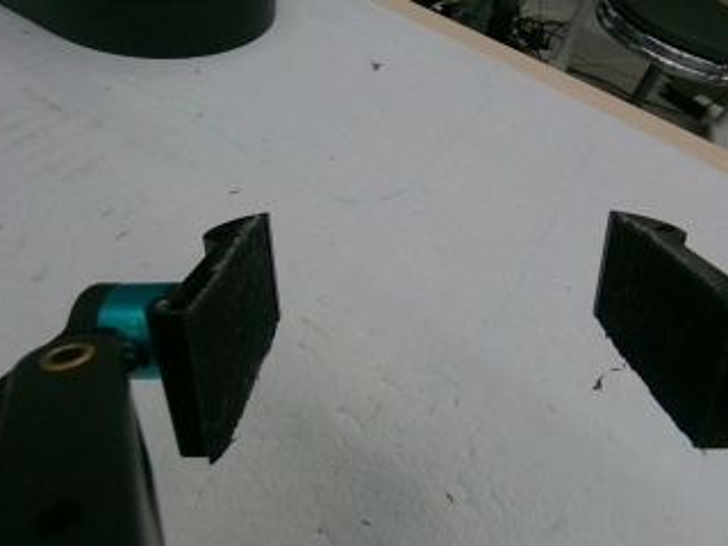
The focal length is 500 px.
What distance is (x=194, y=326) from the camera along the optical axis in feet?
0.252

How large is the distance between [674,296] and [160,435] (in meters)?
0.149

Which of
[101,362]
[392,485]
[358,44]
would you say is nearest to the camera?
[101,362]

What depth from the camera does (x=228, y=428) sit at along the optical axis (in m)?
0.088

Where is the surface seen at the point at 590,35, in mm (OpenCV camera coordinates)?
(857, -901, 1807)

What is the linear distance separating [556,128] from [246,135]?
193 millimetres

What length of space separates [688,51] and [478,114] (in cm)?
69.0

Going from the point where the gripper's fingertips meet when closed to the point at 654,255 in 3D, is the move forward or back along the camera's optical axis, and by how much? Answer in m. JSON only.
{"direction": "back", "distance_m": 0.021}

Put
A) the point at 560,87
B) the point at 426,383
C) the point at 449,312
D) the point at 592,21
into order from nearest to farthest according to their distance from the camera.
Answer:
the point at 426,383 → the point at 449,312 → the point at 560,87 → the point at 592,21

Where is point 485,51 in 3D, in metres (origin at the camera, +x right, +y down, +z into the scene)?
(0.096, -0.175, 0.383)

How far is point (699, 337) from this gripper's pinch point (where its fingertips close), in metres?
0.052

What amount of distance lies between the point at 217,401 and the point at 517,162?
9.59 inches

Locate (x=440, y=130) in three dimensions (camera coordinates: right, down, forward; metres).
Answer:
(0.045, -0.084, 0.289)

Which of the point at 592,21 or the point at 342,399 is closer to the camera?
the point at 342,399

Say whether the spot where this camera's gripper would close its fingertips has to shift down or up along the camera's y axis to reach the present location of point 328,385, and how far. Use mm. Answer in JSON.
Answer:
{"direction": "down", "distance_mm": 32}

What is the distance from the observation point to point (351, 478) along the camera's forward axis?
6.27 inches

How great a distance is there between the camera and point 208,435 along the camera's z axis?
81mm

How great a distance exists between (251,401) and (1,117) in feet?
0.618

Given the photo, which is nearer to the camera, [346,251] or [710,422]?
[710,422]

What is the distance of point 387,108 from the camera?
0.295m

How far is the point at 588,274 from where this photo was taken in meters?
0.234

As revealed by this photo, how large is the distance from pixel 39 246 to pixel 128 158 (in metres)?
0.059

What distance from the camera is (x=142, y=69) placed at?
28.2 cm

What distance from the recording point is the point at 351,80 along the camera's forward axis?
1.008 ft

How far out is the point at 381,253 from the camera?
0.221 metres

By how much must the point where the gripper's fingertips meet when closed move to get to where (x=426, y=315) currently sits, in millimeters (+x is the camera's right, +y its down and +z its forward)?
(10, 9, 93)

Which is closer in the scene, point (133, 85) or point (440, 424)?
point (440, 424)
